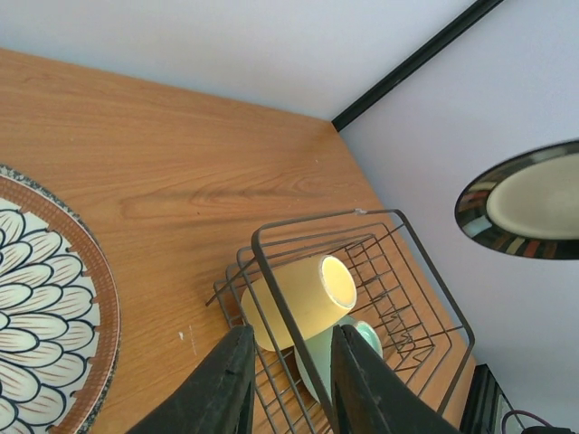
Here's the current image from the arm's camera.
pixel <228, 269> distance from lens (centimetres) ... 41.5
pixel <223, 410> distance from lens (centimetres) ... 6.3
pixel <271, 33> distance from lens (centimetres) ... 55.0
pixel <114, 400> distance from lens (centimetres) ... 27.3
pixel <102, 245> distance from lens (centimetres) ... 32.9
pixel <196, 253> distance from lens (centimetres) ... 40.5
pixel <466, 323> depth estimate (centimetres) ... 58.1
3D dist pixel <271, 33> to pixel <228, 269> (centimetres) ... 37.6
